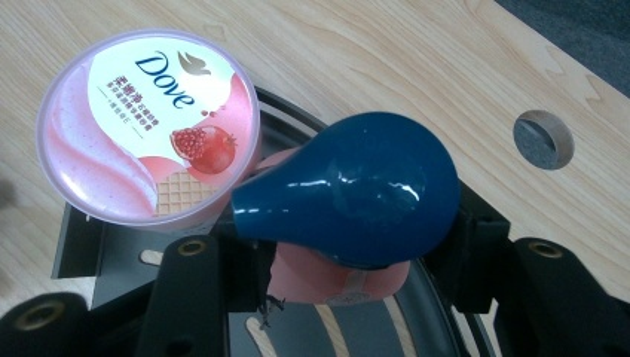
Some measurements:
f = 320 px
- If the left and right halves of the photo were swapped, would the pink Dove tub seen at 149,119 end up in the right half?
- yes
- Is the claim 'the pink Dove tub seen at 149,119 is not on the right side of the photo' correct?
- yes
